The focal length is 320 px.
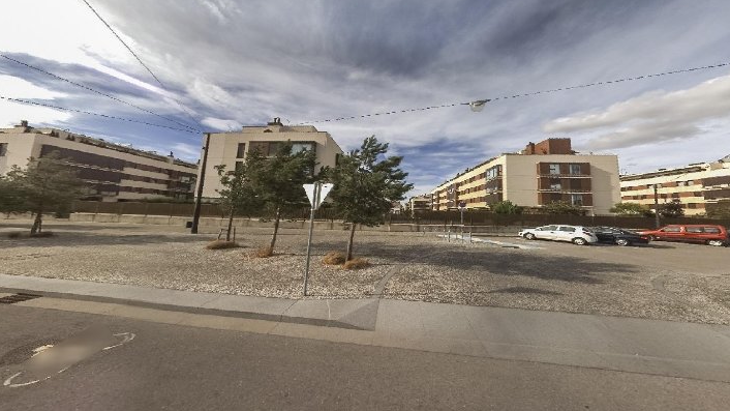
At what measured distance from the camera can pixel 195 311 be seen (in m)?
6.69

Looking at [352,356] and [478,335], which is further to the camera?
[478,335]

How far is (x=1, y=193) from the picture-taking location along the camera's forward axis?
17949 millimetres

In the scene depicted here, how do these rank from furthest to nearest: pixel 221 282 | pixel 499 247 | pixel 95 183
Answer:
1. pixel 95 183
2. pixel 499 247
3. pixel 221 282

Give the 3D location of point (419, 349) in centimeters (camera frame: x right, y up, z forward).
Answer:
(88, -232, 518)

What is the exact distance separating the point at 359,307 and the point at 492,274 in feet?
18.7

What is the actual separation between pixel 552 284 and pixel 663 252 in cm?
1615

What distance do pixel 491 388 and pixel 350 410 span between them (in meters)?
1.84

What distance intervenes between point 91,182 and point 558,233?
81.9m

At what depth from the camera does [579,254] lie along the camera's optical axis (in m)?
17.4

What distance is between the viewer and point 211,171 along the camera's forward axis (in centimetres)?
5221

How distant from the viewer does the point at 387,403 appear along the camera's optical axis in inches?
143

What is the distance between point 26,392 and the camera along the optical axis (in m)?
3.59

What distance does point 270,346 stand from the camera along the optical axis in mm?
5083

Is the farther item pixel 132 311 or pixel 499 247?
pixel 499 247

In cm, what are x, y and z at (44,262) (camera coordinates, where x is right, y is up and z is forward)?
(-1094, -193, 1091)

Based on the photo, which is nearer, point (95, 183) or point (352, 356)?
point (352, 356)

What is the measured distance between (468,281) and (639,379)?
17.5 ft

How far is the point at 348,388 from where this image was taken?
3.90 meters

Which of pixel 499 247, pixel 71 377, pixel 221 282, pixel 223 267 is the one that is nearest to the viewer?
pixel 71 377

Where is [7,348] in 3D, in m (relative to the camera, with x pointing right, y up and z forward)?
(-5.22, -2.08, 4.71)

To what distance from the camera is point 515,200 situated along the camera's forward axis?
210 ft

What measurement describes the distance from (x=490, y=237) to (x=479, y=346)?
1000 inches
